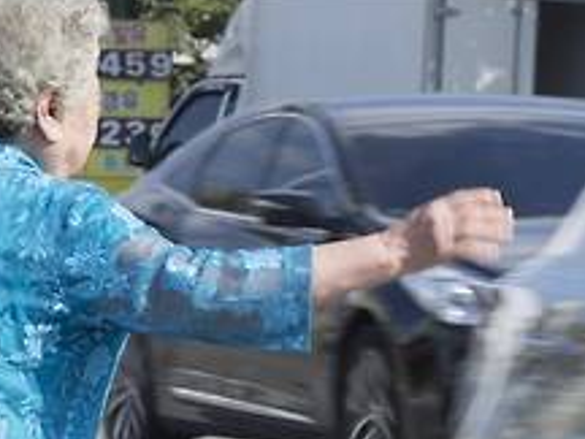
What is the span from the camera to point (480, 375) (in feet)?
28.2

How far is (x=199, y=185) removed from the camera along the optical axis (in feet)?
60.5

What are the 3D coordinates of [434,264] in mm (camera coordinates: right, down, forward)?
(173, 54, 5381)

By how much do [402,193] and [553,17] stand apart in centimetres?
1832

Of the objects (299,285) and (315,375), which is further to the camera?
(315,375)

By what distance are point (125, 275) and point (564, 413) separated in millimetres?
2513

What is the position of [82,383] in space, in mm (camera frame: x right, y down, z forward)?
(-266, 207, 5607)

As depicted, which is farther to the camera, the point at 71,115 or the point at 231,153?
the point at 231,153

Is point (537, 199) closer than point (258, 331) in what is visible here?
No

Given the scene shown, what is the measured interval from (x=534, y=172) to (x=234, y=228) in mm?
1353

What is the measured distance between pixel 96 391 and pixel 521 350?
2757 millimetres

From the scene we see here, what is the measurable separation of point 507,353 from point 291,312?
2944 millimetres

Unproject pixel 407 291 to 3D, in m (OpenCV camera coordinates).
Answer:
(0.42, 0.26, 16.18)

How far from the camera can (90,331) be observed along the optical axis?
18.4ft

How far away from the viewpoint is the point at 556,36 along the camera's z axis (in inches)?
1395

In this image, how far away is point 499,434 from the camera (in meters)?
8.26

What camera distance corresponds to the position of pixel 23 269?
5.55 m

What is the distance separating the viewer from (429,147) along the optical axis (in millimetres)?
17399

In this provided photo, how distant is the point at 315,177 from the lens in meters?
17.4

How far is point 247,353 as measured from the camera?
17.6 meters

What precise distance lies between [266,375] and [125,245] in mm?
11862
